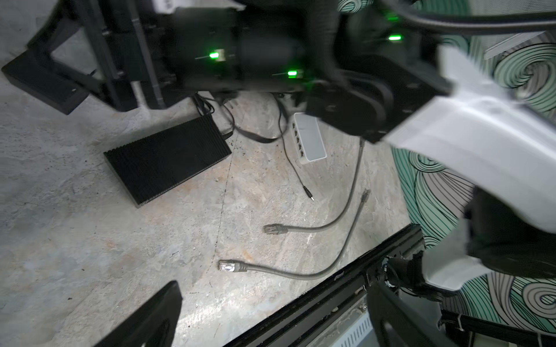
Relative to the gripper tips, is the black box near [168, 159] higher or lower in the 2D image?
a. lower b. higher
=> b
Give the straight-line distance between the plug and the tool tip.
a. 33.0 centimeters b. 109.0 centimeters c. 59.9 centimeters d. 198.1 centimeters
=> a
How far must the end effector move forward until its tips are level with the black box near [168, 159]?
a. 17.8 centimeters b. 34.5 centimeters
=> a
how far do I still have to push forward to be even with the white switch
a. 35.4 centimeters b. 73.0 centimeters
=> a
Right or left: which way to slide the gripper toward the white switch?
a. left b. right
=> b
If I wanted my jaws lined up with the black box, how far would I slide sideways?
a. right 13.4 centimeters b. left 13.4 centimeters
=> b
